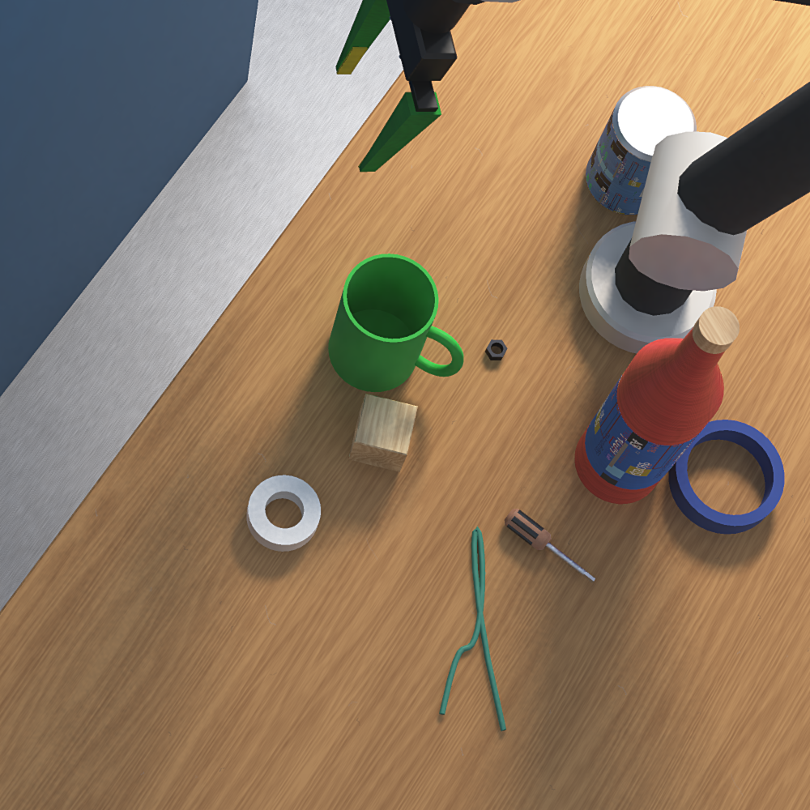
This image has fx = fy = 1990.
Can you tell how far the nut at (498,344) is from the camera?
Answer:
Approximately 5.6 feet.
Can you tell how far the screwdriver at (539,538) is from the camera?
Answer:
Approximately 5.4 feet.
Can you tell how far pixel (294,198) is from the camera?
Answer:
Approximately 8.7 feet.
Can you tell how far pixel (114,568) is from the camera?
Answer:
Approximately 5.3 feet.
